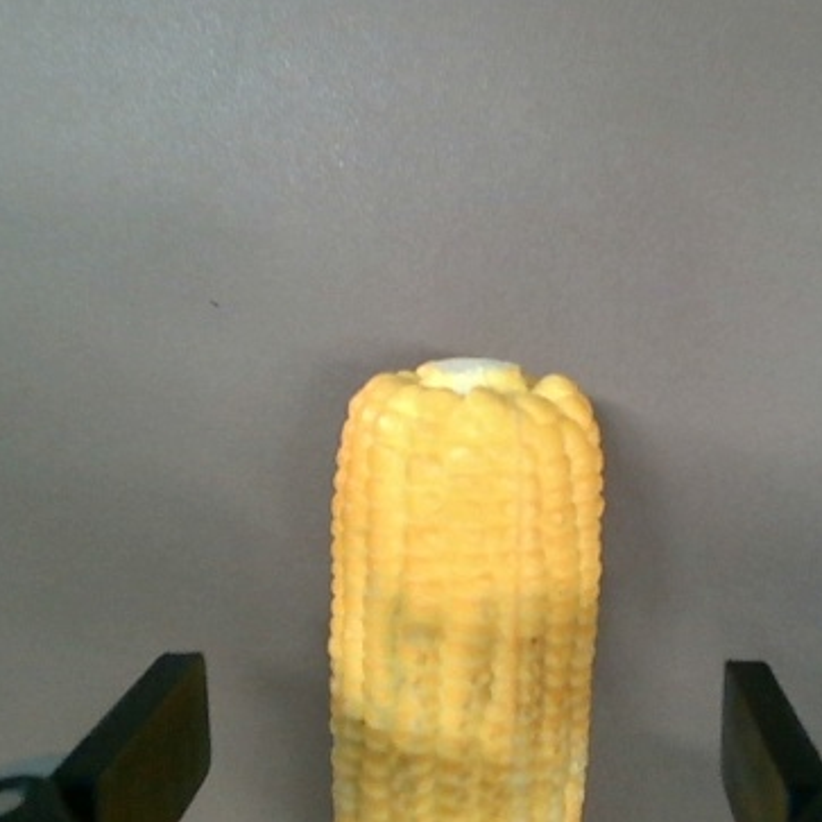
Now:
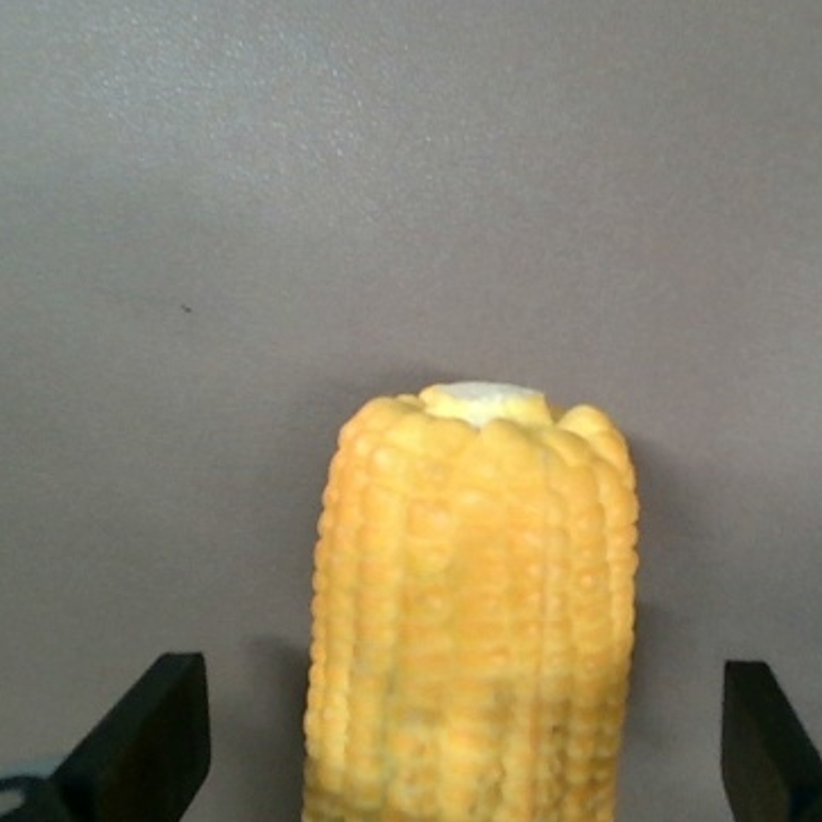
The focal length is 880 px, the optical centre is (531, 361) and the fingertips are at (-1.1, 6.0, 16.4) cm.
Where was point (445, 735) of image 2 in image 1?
[443, 646]
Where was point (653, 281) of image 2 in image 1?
[616, 267]
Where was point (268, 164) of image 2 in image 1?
[281, 176]
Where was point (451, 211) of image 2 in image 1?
[439, 212]
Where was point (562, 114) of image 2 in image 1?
[532, 123]
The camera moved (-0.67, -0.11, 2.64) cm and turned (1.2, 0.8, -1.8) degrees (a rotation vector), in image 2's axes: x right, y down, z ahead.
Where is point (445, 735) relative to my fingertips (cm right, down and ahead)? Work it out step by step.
Match in image 1: (443, 646)
Lens distortion: small
With the camera's turn undone = (443, 646) rotated by (-1.2, -0.8, 1.8) degrees = (421, 664)
Disparity in y = 664 - 735 = -71 px
Pixels from centre = 664 - 361 = 303 px
Depth = (focal length × move down - pixels from centre × move ahead) / disparity = (880 × (-0.11) - 303 × 2.64) / (-71) = (-96.8 - 799.92) / (-71) = -896.72 / (-71) = 12.6 cm
Right of the camera = (x - centre x) × depth / focal length = (445 - 531) × 12.6 / 880 = -1.2 cm
Down from the camera = (y - centre y) × depth / focal length = (735 - 361) × 12.6 / 880 = 5.4 cm
Offset = (right, down, depth) - fingertips = (-1.2, 5.4, 12.6) - (-1.1, 6.0, 16.4) = (-0.1, -0.6, -3.8) cm
Would the fingertips close on that exact spot? maybe
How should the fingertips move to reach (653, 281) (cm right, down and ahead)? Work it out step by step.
Match in image 1: (616, 267)
Lens distortion: small
With the camera's turn undone = (616, 267) rotated by (-1.2, -0.8, 1.8) degrees = (606, 288)
Disparity in x = 606 - 653 = -47 px
Pixels from centre = 606 - 531 = 75 px
Depth = (focal length × move right - pixels from centre × move ahead) / disparity = (880 × (-0.67) - 75 × 2.64) / (-47) = (-589.6 - 198) / (-47) = -787.6 / (-47) = 16.8 cm
Right of the camera = (x - centre x) × depth / focal length = (653 - 531) × 16.8 / 880 = 2.3 cm
Down from the camera = (y - centre y) × depth / focal length = (281 - 361) × 16.8 / 880 = -1.5 cm
Offset = (right, down, depth) - fingertips = (2.3, -1.5, 16.8) - (-1.1, 6.0, 16.4) = (3.4, -7.5, 0.4) cm
Would the fingertips close on that exact spot? no
